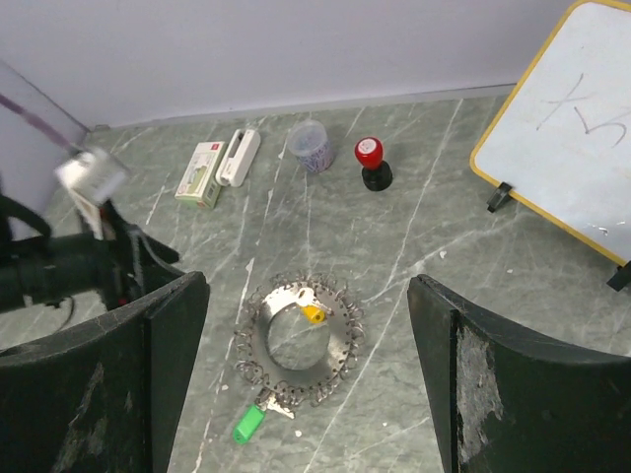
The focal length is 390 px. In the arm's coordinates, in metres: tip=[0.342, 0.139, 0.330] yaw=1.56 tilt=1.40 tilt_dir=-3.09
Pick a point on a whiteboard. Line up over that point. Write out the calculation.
Whiteboard: pixel (557, 142)
Going straight down, the gripper lands at: (416, 387)
Gap right in the image: about 0.188 m
Gap up in the image: about 0.236 m
Image right, in the arm's axes = (cos(yaw), sin(yaw)) = (cos(1.56), sin(1.56)) = (0.011, 1.000)
Image up, in the arm's axes = (-sin(yaw), cos(yaw)) = (-1.000, 0.011)
Move = gap right * image right + gap up * image up = 0.188 * (0.011, 1.000) + 0.236 * (-1.000, 0.011) = (-0.234, 0.191) m
Target = tip + move = (0.342, 0.139) + (-0.234, 0.191) = (0.108, 0.330) m
Distance to move = sqrt((-0.234)^2 + 0.191^2) = 0.302 m
Lined up to begin with (within 0.02 m)? 0.302 >= 0.02, so no
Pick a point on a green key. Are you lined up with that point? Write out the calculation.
Green key: pixel (252, 418)
Going straight down, the gripper lands at: (416, 387)
Gap right in the image: about -0.191 m
Gap up in the image: about -0.027 m
Image right, in the arm's axes = (cos(yaw), sin(yaw)) = (cos(1.56), sin(1.56)) = (0.011, 1.000)
Image up, in the arm's axes = (-sin(yaw), cos(yaw)) = (-1.000, 0.011)
Move = gap right * image right + gap up * image up = -0.191 * (0.011, 1.000) + (-0.027) * (-1.000, 0.011) = (0.025, -0.191) m
Target = tip + move = (0.342, 0.139) + (0.025, -0.191) = (0.367, -0.052) m
Distance to move = sqrt(0.025^2 + (-0.191)^2) = 0.193 m
Lined up (within 0.02 m)? 0.193 >= 0.02, so no
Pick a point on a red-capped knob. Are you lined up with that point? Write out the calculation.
Red-capped knob: pixel (369, 150)
Going straight down, the gripper lands at: (416, 387)
Gap right in the image: about -0.018 m
Gap up in the image: about 0.272 m
Image right, in the arm's axes = (cos(yaw), sin(yaw)) = (cos(1.56), sin(1.56)) = (0.011, 1.000)
Image up, in the arm's axes = (-sin(yaw), cos(yaw)) = (-1.000, 0.011)
Move = gap right * image right + gap up * image up = -0.018 * (0.011, 1.000) + 0.272 * (-1.000, 0.011) = (-0.272, -0.015) m
Target = tip + move = (0.342, 0.139) + (-0.272, -0.015) = (0.070, 0.124) m
Distance to move = sqrt((-0.272)^2 + (-0.015)^2) = 0.272 m
Lined up (within 0.02 m)? 0.272 >= 0.02, so no
